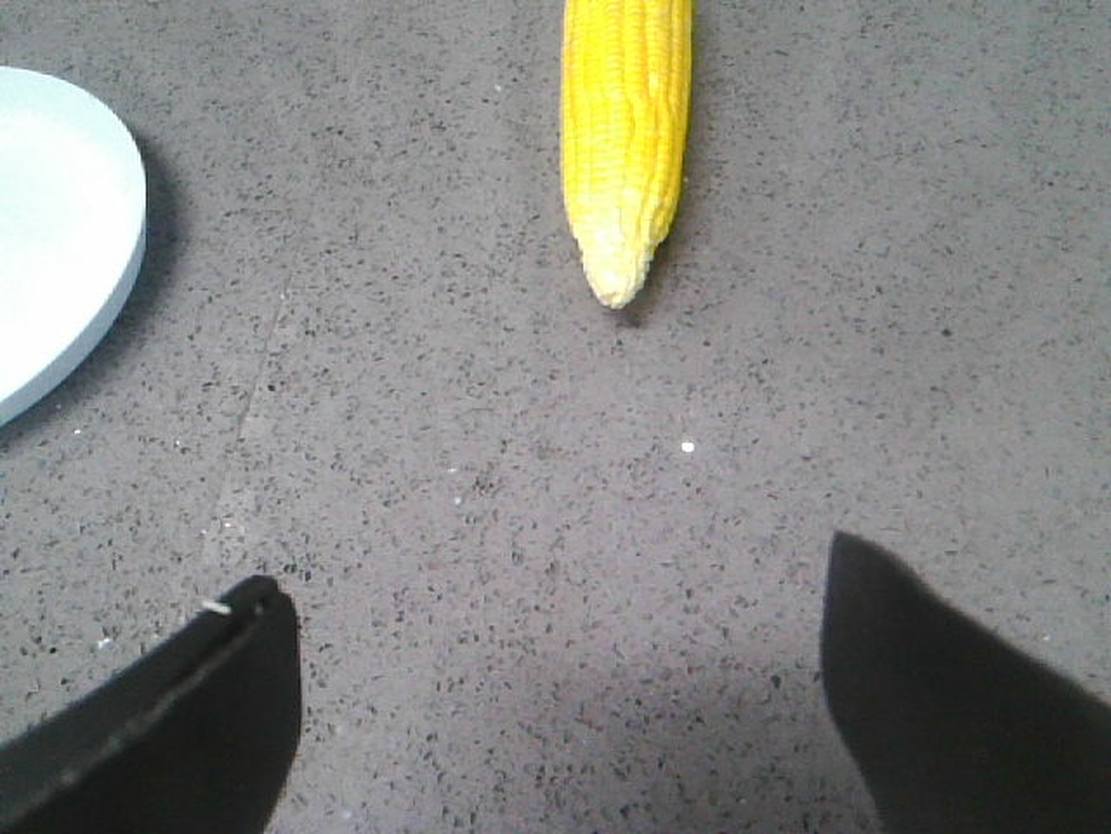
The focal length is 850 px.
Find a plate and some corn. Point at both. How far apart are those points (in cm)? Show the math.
Plate: pixel (72, 164), depth ≈ 33.8 cm
Corn: pixel (627, 47), depth ≈ 31.1 cm
Difference across the image ≈ 21.8 cm
Depth difference = 33.8 − 31.1 = 2.7 cm
Distance = √(difference across the image² + depth difference²) = √(21.8² + 2.7²) = 22.0 cm
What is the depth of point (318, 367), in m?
0.30
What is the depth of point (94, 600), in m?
0.26
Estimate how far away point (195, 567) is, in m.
0.26
